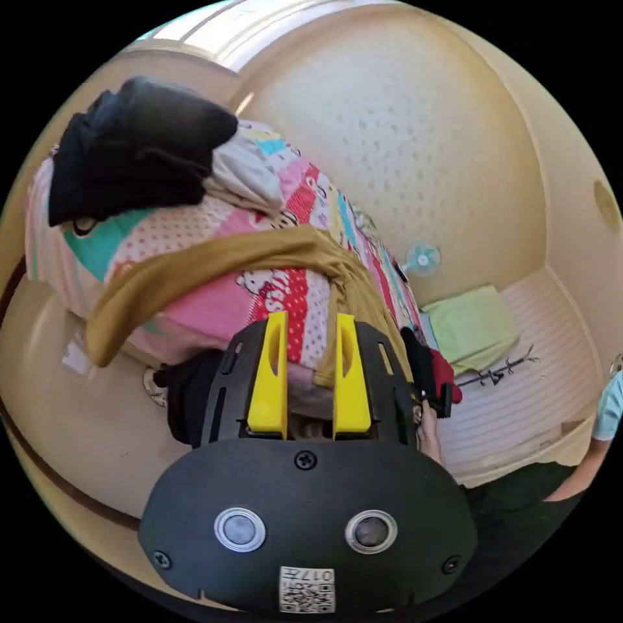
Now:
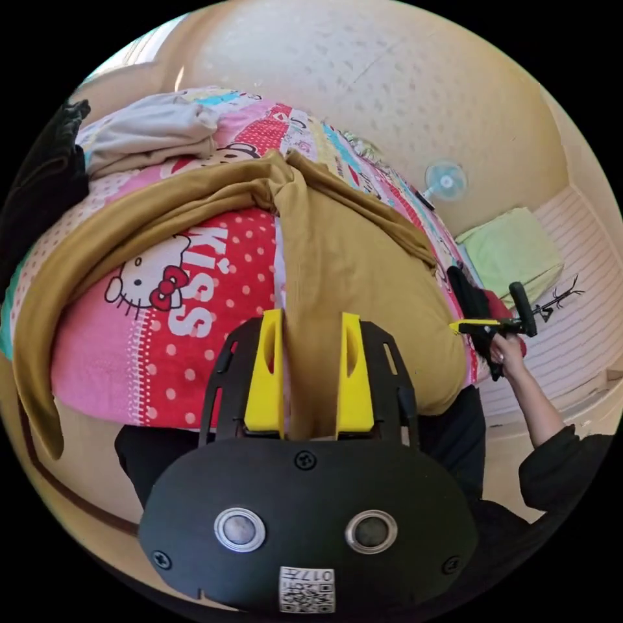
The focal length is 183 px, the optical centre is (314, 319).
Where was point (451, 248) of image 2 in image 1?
[412, 314]
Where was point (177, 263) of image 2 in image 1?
[270, 282]
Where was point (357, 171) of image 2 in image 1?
[352, 245]
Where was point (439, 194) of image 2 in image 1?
[415, 269]
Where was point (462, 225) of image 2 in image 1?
[429, 297]
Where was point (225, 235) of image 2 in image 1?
[288, 277]
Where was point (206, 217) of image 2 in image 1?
[282, 265]
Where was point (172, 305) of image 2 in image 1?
[269, 299]
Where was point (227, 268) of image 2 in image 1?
[289, 292]
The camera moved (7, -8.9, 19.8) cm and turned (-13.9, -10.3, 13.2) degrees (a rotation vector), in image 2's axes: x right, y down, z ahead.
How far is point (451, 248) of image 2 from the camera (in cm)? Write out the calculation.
In image 1: (412, 314)
Lens distortion: too large to triangulate
Depth ≈ 94.8 cm
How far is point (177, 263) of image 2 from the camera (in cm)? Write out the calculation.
In image 1: (270, 282)
Lens distortion: too large to triangulate
Depth ≈ 12.6 cm
